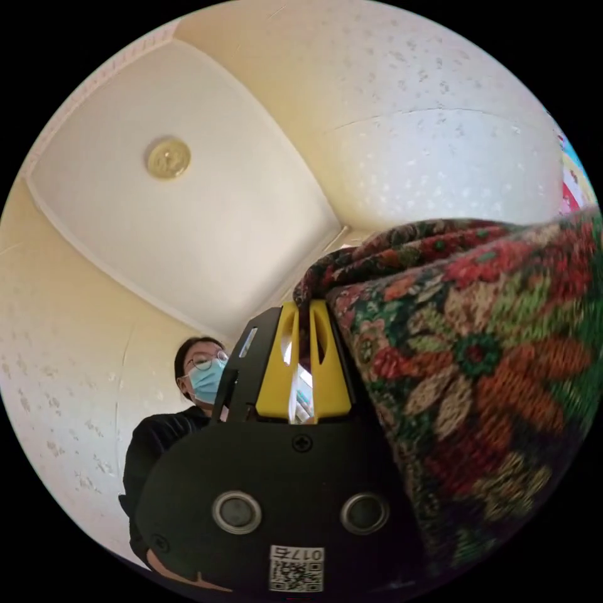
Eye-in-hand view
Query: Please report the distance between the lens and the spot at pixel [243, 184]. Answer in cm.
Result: 147
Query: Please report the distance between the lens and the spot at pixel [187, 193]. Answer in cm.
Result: 124
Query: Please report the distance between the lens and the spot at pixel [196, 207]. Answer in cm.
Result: 135
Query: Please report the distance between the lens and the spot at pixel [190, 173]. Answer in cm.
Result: 114
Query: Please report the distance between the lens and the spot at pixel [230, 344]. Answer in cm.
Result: 229
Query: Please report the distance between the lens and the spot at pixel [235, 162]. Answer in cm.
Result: 130
